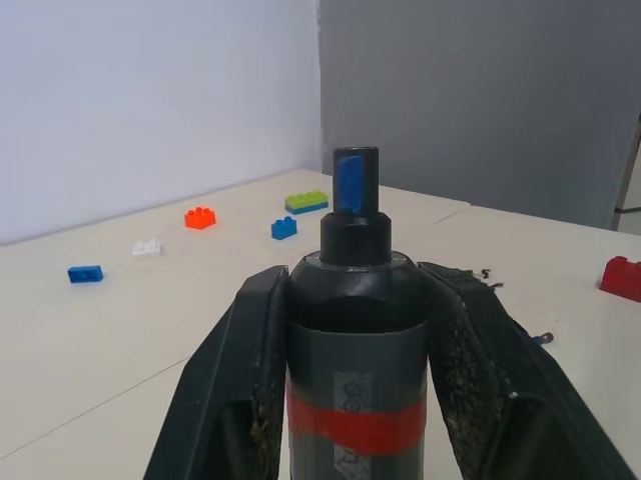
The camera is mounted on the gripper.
[INFO] the point at (58,236) z distance from camera: 54.3 cm
[INFO] the point at (386,233) z distance from camera: 8.7 cm
[INFO] the point at (457,377) z distance from camera: 7.2 cm
[INFO] the point at (346,441) z distance from camera: 8.4 cm
[INFO] the point at (234,311) z distance from camera: 7.6 cm
[INFO] the point at (503,276) z distance from camera: 39.1 cm
